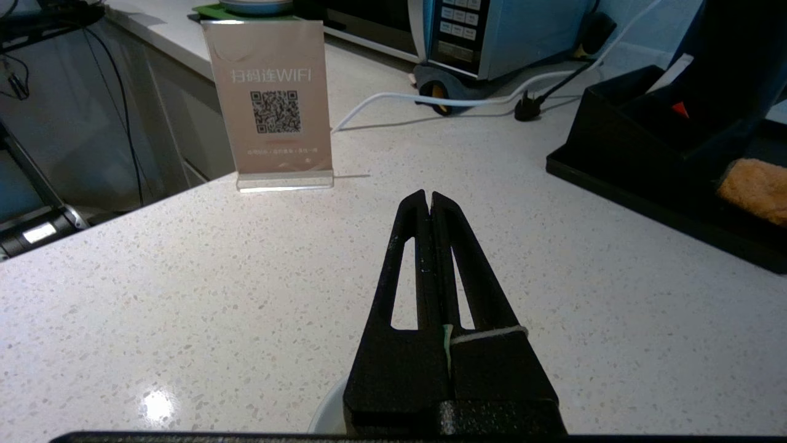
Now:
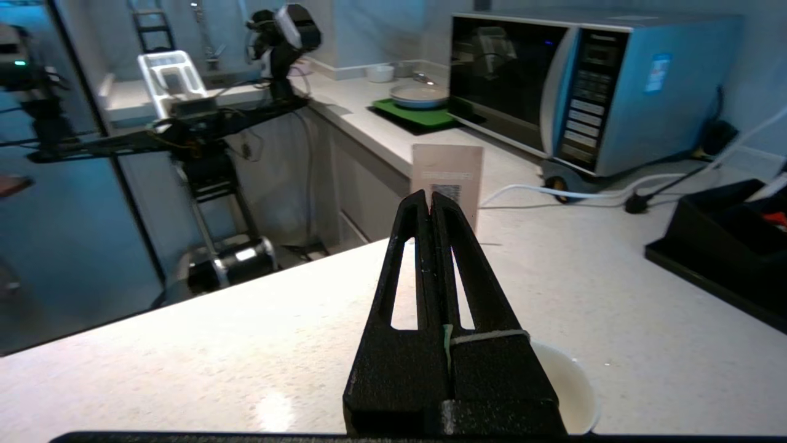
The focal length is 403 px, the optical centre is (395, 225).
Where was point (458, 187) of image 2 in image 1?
[293, 93]
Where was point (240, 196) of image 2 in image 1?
[15, 151]
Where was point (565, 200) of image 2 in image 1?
[447, 111]
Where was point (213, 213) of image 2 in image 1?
out of view
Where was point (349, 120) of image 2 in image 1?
[161, 32]
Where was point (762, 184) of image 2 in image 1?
[661, 71]
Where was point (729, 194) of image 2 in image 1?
[632, 83]
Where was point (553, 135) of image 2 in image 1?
[424, 30]
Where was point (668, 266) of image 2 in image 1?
[576, 179]
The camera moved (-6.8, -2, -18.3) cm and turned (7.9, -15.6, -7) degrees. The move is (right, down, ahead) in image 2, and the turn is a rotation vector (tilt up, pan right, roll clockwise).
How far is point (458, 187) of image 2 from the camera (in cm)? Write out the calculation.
In image 1: (293, 93)
Lens distortion: small
Corrected for the turn = (293, 93) rotated by (-7.9, 15.6, 7) degrees = (419, 151)
Shift in x = 419 - 458 = -39 px
Pixels from centre = 419 - 395 = 24 px
Depth = (focal length * move right - pixels from centre * move ahead) / shift = (403 * (-6.8) - 24 * (-18.3)) / (-39) = (-2740.4 - (-439.2)) / (-39) = -2301.2 / (-39) = 59.0 cm
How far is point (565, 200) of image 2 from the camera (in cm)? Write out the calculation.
In image 1: (447, 111)
Lens distortion: small
Corrected for the turn = (447, 111) rotated by (-7.9, 15.6, 7) degrees = (573, 177)
Shift in y = 177 - 200 = -23 px
Pixels from centre = 177 - 225 = -48 px
Depth = (focal length * move down - pixels from centre * move ahead) / shift = (403 * (-2) - (-48) * (-18.3)) / (-23) = (-806 - 878.4) / (-23) = -1684.4 / (-23) = 73.2 cm
